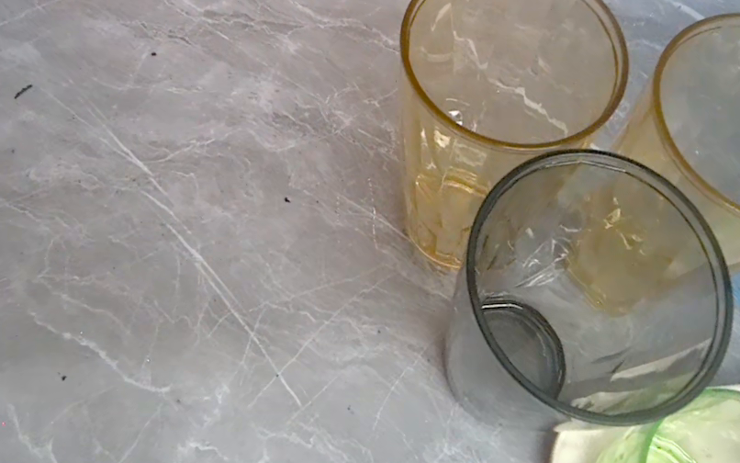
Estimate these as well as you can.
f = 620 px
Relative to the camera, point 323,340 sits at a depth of 12.8 inches.
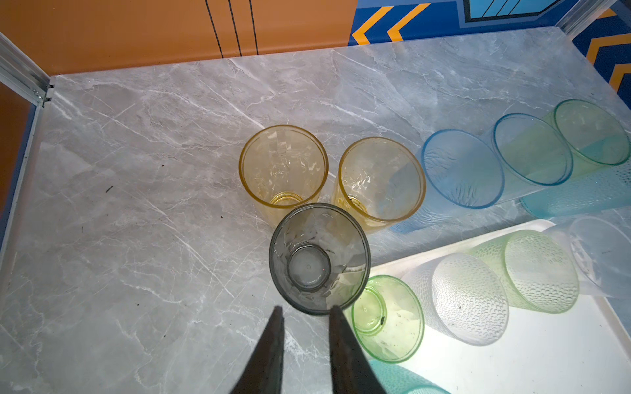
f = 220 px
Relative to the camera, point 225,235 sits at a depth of 12.5 inches.
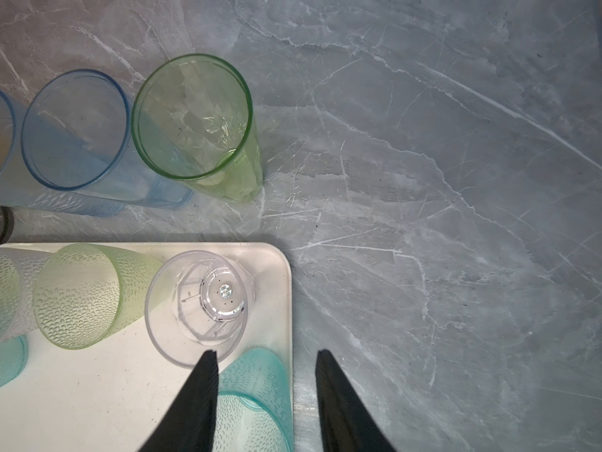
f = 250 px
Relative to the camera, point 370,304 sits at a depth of 11.2 inches.
